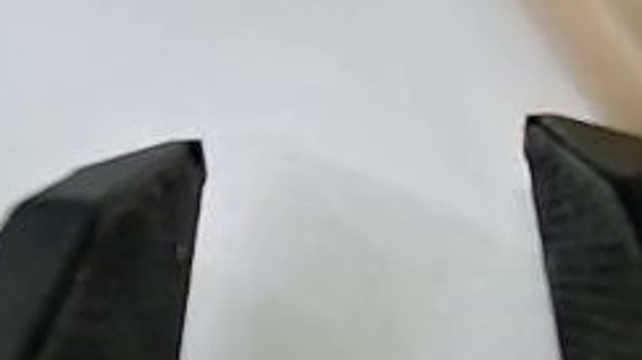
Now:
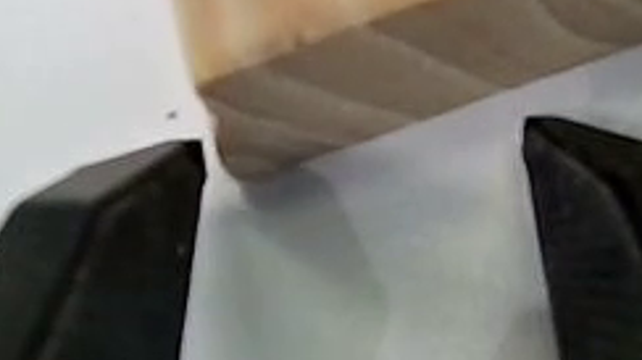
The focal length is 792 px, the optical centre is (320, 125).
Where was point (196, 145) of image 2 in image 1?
on the gripper
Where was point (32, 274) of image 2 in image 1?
on the gripper
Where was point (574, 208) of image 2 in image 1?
on the gripper
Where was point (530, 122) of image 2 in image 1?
on the gripper
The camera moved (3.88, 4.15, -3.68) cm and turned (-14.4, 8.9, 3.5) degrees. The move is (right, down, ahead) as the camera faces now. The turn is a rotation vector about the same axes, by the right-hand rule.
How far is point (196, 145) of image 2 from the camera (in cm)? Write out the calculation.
Same point in image 1: it moves with the camera, so can't triangulate
Depth ≈ 9.9 cm
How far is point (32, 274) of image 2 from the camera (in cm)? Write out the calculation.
Same point in image 1: it moves with the camera, so can't triangulate
Depth ≈ 6.5 cm
